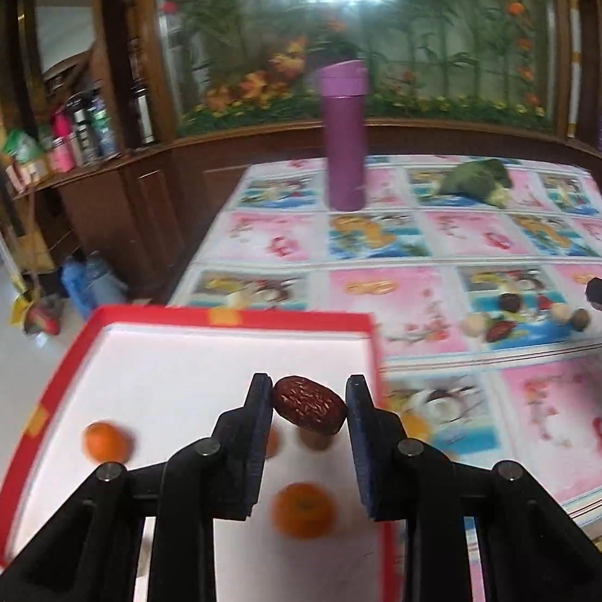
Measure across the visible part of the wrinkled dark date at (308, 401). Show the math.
Actual size ~ 1.7 cm
Endpoints: (298, 427), (317, 383)
Size in pixels = sqrt((317 - 298)**2 + (427 - 383)**2) = 48 px
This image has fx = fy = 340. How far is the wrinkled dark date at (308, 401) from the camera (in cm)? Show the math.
Distance = focal length * actual size / size in pixels = 340 * 1.7 / 48 = 12.0 cm
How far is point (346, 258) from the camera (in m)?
0.394
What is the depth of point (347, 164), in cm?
45.0
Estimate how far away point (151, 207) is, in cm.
137.4
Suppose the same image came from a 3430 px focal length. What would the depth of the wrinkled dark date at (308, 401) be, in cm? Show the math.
Distance = focal length * actual size / size in pixels = 3430 * 1.7 / 48 = 121.5 cm
